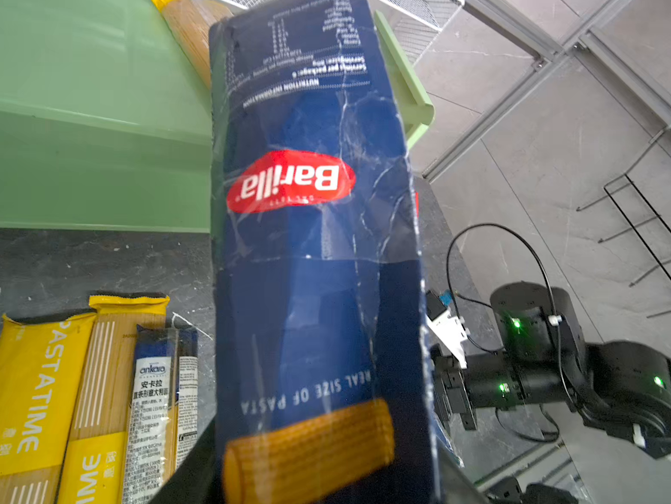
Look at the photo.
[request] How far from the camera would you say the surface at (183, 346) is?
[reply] 38.8 cm
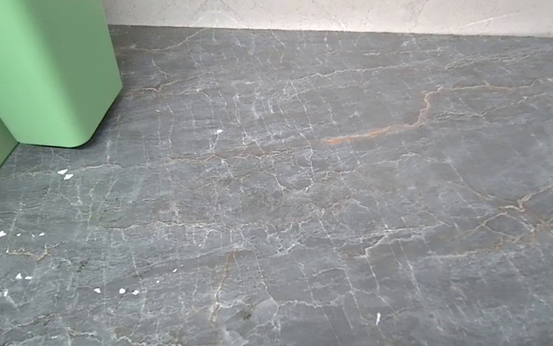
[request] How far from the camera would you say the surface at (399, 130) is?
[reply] 28.6 cm
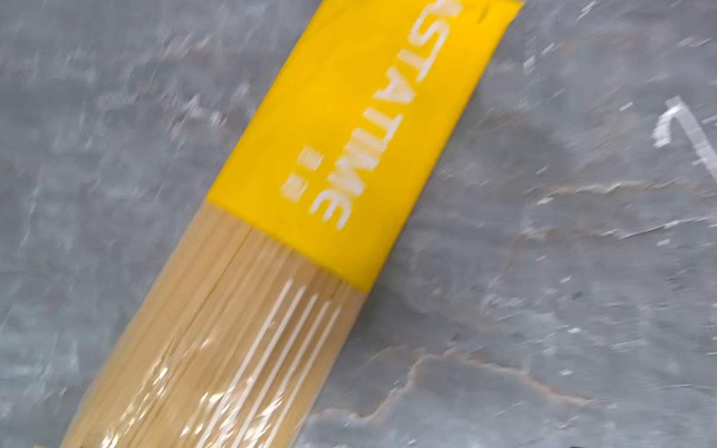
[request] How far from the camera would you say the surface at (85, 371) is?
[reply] 18.5 cm
